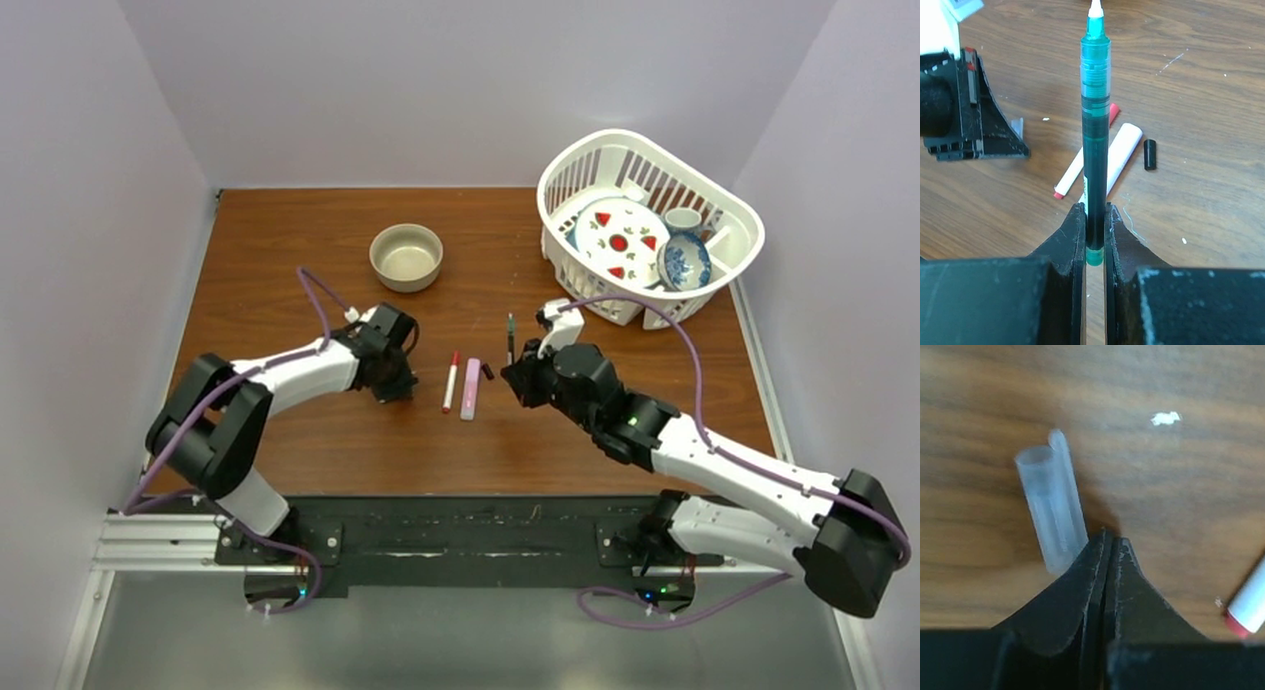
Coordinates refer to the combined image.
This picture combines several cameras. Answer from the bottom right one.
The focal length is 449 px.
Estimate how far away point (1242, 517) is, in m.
0.16
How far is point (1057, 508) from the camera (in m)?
0.13
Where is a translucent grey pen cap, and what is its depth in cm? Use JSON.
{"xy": [1052, 499], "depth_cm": 13.1}
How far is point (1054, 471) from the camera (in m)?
0.13
